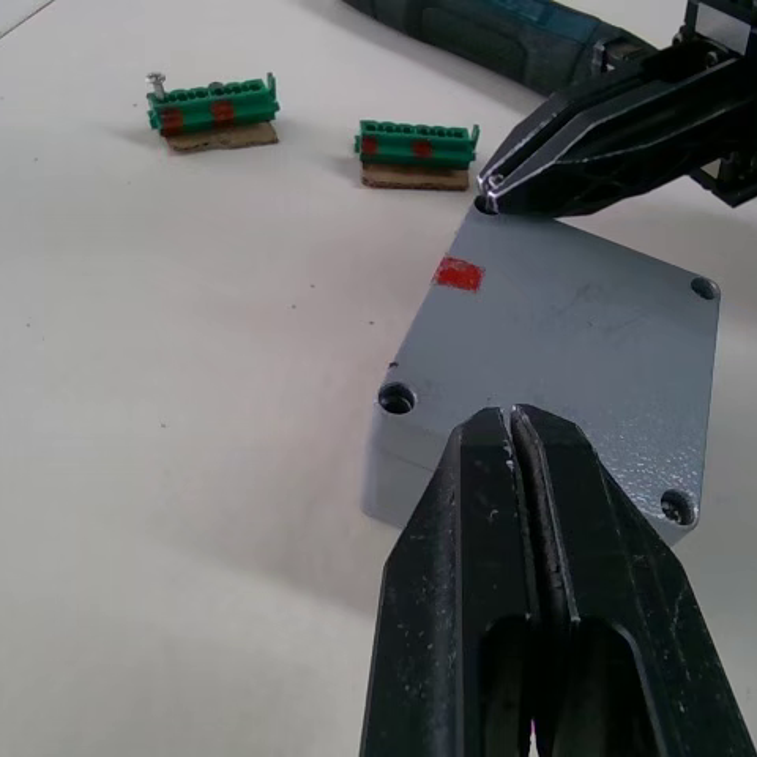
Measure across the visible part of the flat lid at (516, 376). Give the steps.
True size ≈ 7.6 cm
Edge pixels: (389, 363), (710, 396)
Size in pixels = √((710 − 389)² + (396 − 363)²) = 323 px
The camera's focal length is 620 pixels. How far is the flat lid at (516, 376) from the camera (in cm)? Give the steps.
Distance from the camera = focal length × true size / size in pixels = 620 × 7.6 / 323 = 14.6 cm
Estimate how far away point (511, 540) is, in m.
0.064
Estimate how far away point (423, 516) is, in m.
0.071
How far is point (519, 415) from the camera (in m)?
0.093
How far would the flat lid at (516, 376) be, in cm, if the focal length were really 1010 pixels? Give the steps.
Distance from the camera = focal length × true size / size in pixels = 1010 × 7.6 / 323 = 23.8 cm
